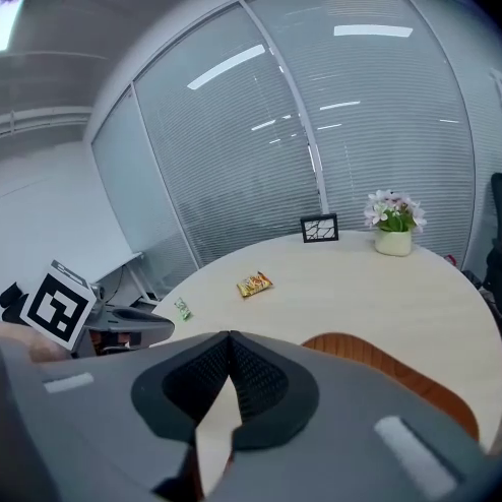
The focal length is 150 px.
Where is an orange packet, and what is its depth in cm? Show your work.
Location: (254, 286)
Endpoints: (238, 291), (266, 278)
Size in the image = √((266 − 238)² + (291 − 278)²) = 31 px
Actual size ≈ 9.0 cm
Distance from the camera = focal length × actual size ÷ size in the image = 150 × 9.0 ÷ 31 = 43.5 cm
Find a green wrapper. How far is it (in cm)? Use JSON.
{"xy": [183, 307], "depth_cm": 46.4}
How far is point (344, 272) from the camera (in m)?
0.39
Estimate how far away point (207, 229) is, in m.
1.17
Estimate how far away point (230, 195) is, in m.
0.97
